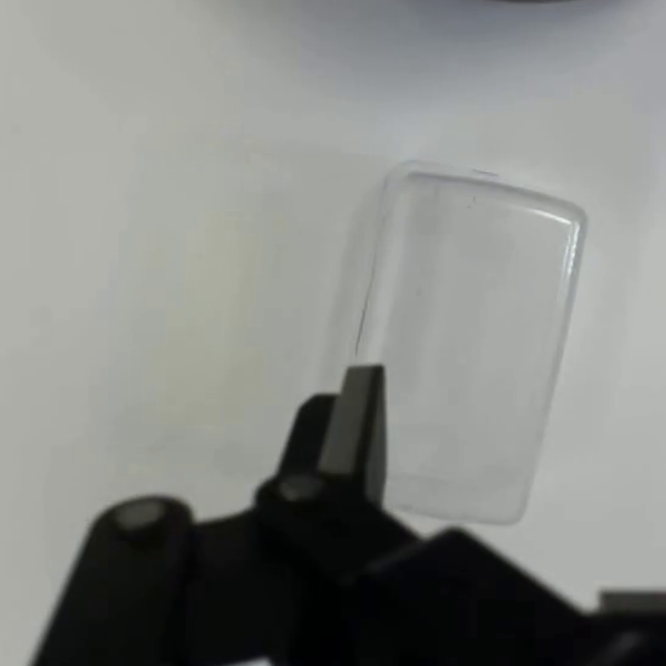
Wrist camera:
If the photo were rotated 180 degrees, which side would the cover at [473, 340] end up on, left or right?
left
Going by the picture, should the cover at [473, 340] be shifted left or right to make it less off-centre?
left
